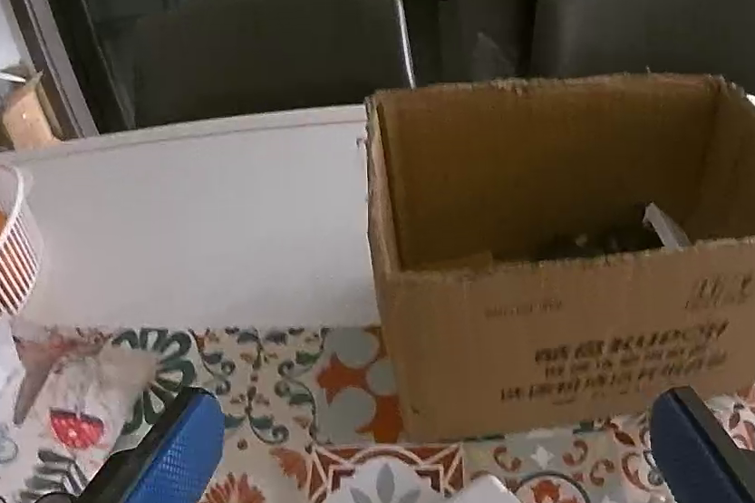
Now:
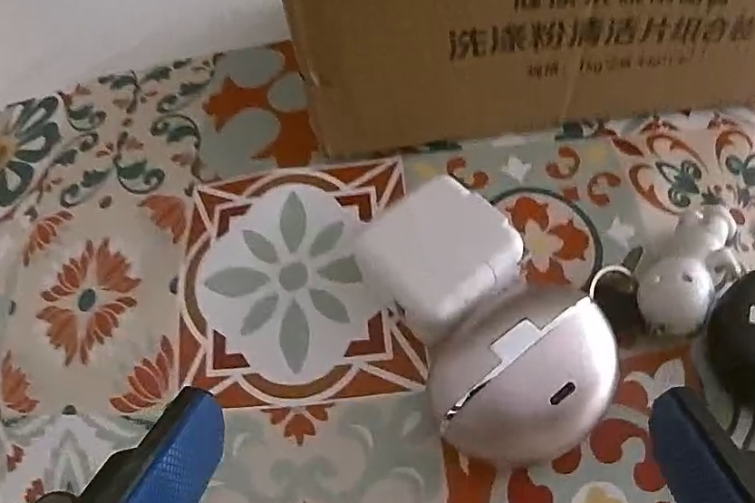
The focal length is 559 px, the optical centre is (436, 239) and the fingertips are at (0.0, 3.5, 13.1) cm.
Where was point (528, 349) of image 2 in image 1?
out of view
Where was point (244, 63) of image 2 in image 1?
[346, 343]
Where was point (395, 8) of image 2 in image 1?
[466, 379]
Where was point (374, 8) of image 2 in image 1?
[452, 379]
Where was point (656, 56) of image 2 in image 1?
[648, 385]
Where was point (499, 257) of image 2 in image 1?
out of view
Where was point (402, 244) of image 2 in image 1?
out of view
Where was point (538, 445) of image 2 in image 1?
out of view
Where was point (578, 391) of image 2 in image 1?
out of view
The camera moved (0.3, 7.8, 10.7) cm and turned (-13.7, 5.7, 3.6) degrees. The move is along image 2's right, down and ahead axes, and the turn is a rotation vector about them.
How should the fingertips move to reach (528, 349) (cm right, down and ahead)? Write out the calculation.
In image 1: out of view, so can't triangulate
Estimated depth ≈ 15.8 cm
Right of the camera = (x - centre x) * depth / focal length = (528 - 436) * 15.8 / 559 = 2.6 cm
Down from the camera = (y - centre y) * depth / focal length = (349 - 239) * 15.8 / 559 = 3.1 cm
Offset = (right, down, depth) - fingertips = (2.6, 3.1, 15.8) - (0.0, 3.5, 13.1) = (2.6, -0.4, 2.7) cm
Between the fingers? no
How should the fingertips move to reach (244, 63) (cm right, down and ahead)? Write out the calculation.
In image 1: (346, 343)
Lens distortion: too large to triangulate
Estimated depth ≈ 27.1 cm
Right of the camera ≈ -10.1 cm
Down from the camera ≈ -9.2 cm
Offset = (right, down, depth) - fingertips = (-10.1, -9.2, 27.1) - (0.0, 3.5, 13.1) = (-10.1, -12.7, 14.0) cm
Between the fingers? no
